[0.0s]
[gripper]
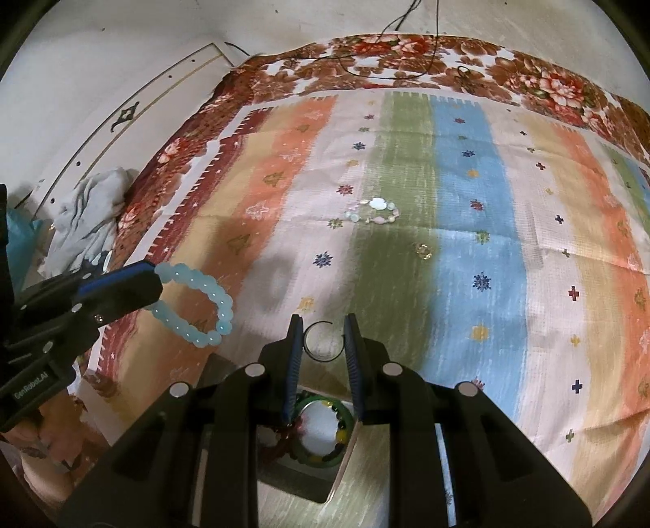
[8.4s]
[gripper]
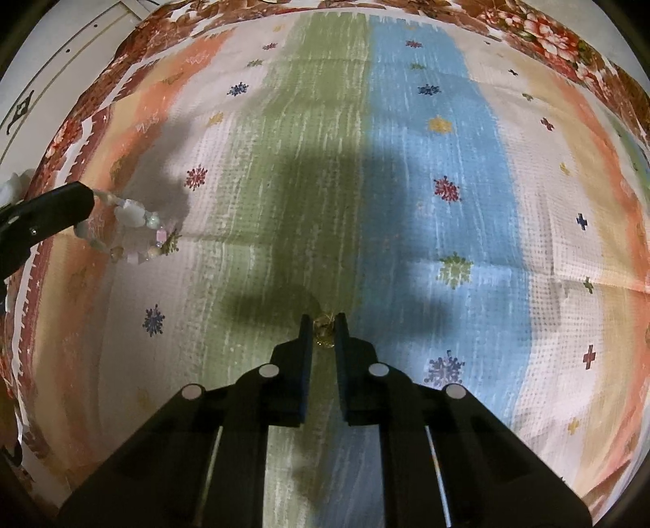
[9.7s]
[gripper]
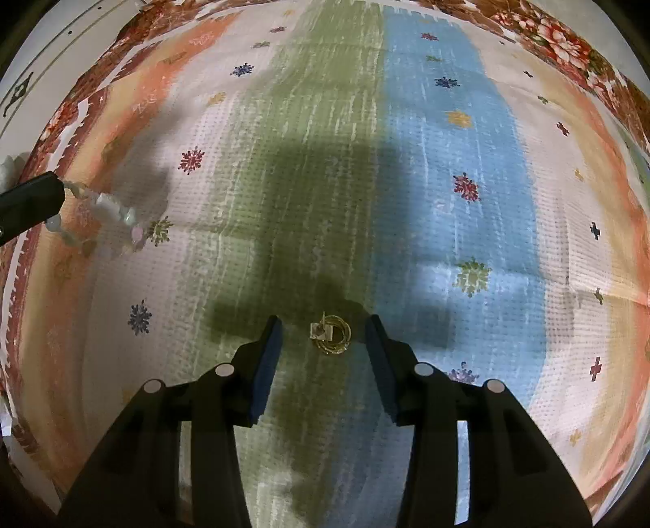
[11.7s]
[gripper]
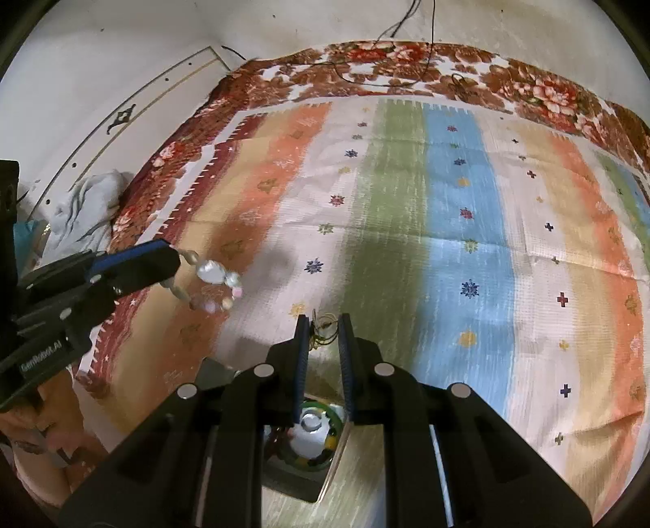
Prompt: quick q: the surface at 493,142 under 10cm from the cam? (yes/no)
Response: No

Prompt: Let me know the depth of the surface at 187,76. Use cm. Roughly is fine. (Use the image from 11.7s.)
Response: 70cm

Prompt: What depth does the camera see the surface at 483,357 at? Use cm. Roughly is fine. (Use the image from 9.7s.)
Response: 11cm

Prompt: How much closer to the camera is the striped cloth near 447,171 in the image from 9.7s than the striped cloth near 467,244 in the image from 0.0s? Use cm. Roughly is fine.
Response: 13cm

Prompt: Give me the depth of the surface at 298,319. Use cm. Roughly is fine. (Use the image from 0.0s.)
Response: 12cm

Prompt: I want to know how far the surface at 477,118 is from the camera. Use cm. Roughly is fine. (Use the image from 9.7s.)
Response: 15cm

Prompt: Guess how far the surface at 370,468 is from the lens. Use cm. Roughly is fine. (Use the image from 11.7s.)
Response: 18cm

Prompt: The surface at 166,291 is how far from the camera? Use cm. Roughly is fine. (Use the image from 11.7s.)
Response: 34cm

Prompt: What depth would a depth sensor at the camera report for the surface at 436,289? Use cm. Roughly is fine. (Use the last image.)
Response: 26cm

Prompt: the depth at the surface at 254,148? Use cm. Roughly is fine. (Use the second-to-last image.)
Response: 15cm

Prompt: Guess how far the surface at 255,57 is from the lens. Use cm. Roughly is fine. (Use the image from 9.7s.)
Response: 18cm

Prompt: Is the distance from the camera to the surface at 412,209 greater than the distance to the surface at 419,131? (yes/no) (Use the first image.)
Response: No

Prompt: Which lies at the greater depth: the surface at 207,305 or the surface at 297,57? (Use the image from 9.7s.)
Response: The surface at 297,57

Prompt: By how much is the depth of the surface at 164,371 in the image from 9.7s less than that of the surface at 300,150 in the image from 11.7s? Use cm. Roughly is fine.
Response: 33cm

